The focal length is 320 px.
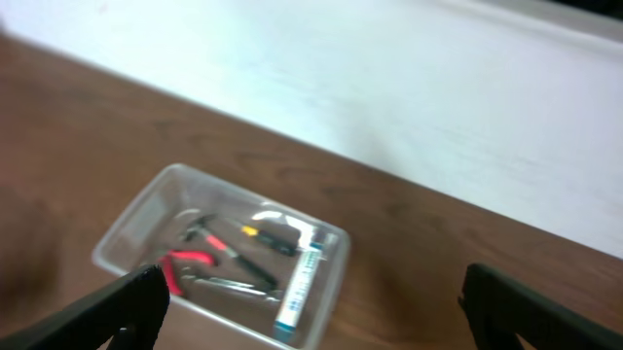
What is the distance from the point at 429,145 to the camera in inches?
24.26

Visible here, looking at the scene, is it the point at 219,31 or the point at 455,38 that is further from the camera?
the point at 219,31

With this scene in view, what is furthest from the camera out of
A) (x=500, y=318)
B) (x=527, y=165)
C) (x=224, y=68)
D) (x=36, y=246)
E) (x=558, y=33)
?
(x=224, y=68)

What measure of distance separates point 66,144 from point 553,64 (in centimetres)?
88.2

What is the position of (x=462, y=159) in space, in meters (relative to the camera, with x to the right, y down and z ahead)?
(0.300, -0.027, 0.613)

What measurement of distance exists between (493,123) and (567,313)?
1.824ft

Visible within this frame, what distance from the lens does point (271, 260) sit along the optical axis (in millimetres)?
552

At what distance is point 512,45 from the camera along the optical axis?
443 mm

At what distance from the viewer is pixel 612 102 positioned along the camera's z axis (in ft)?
1.478

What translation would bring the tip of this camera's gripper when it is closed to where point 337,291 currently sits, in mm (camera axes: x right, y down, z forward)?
(48, 163, 436)

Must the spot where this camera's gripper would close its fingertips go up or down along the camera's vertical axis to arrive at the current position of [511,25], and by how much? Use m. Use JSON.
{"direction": "up", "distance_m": 0.237}

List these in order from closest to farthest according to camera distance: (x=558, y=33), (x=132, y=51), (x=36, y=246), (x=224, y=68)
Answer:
(x=558, y=33)
(x=36, y=246)
(x=224, y=68)
(x=132, y=51)

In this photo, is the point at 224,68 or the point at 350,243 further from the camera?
the point at 224,68

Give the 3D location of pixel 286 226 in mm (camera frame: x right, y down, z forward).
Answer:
(-41, 99, 595)

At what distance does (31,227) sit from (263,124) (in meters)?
0.465

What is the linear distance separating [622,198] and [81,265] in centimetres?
92.6

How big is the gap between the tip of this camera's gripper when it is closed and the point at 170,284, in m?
0.487

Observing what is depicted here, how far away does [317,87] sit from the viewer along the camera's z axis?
609 millimetres

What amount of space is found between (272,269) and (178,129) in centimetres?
39.5

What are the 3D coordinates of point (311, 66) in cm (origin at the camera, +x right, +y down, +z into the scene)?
(0.4, -19.7, 58.1)

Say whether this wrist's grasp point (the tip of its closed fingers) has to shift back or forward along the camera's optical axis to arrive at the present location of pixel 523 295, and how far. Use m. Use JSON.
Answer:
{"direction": "back", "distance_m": 0.024}

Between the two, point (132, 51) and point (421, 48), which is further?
point (132, 51)

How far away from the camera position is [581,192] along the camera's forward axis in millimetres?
572

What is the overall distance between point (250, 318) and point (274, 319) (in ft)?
0.124

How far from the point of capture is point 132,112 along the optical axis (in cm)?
73.3

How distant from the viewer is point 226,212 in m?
0.595

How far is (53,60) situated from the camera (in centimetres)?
81.5
